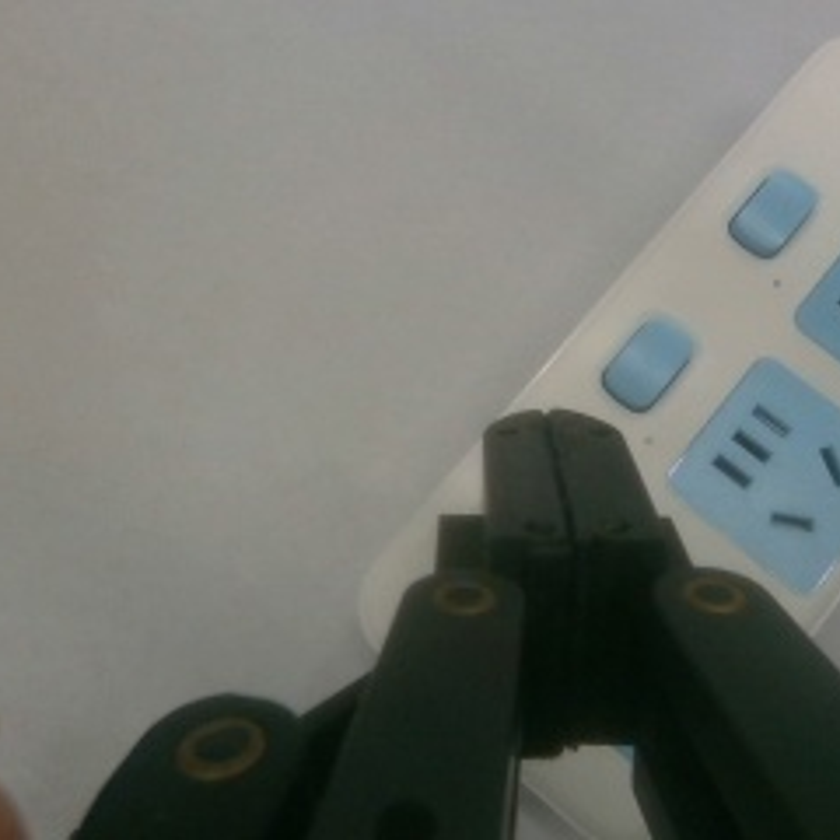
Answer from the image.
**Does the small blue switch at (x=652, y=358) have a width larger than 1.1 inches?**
no

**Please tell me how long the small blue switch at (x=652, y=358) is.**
~0.7 inches

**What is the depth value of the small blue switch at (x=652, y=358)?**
~5.8 inches

